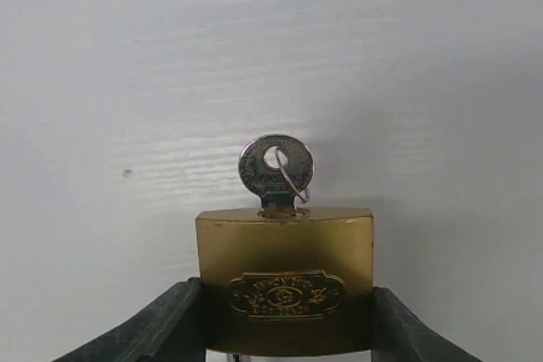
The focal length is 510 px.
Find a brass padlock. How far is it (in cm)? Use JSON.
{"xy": [287, 272], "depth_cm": 13.3}
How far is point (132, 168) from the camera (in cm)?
18.6
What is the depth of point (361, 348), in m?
0.139
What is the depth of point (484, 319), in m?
0.181
